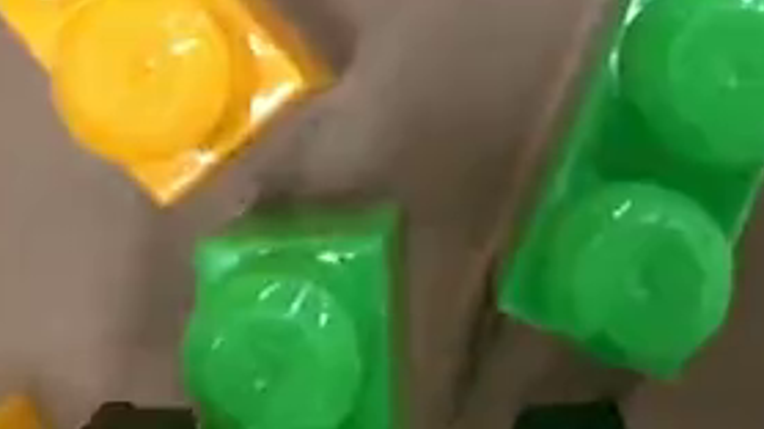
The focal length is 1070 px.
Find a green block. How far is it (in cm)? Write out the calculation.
Position in the image: (704, 81)
Opposite edges: (569, 122), (751, 201)
Size in pixels = sqrt((751 - 569)^2 + (201 - 122)^2) = 198 px
Actual size ≈ 2.9 cm
Depth = focal length * actual size / size in pixels = 1070 * 2.9 / 198 = 15.7 cm
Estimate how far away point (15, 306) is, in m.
0.210
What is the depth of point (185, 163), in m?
0.168
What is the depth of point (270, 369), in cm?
15.2
